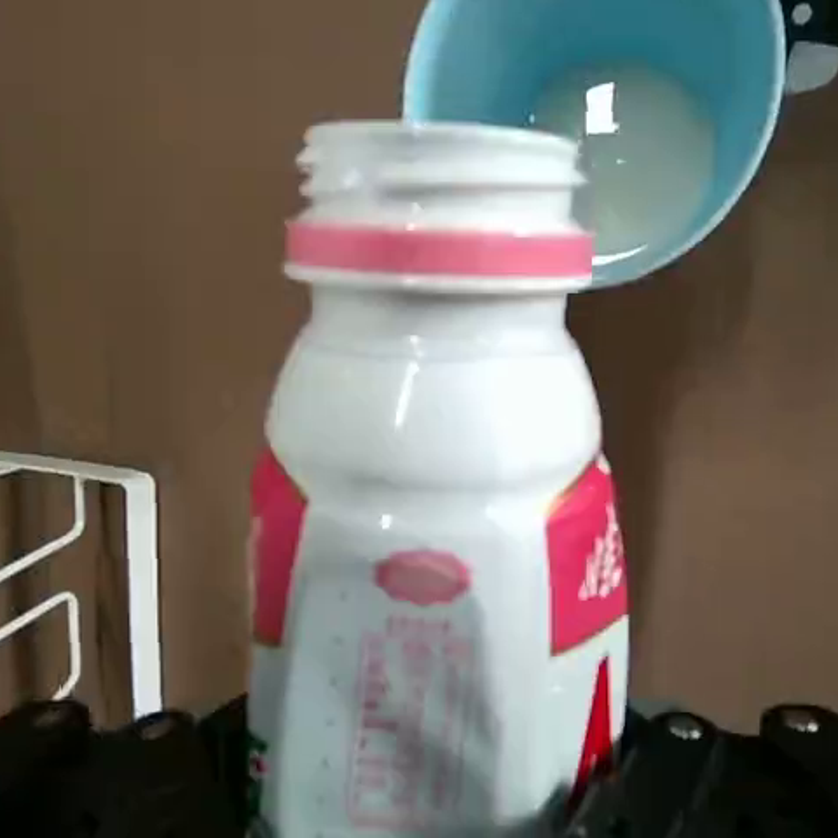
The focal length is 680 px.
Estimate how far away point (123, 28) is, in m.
0.243
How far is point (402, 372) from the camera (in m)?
0.075
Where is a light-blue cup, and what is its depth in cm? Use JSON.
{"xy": [486, 56], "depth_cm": 16.9}
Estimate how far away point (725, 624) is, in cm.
22.9
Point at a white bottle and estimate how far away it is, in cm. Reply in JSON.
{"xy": [439, 653], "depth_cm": 7.8}
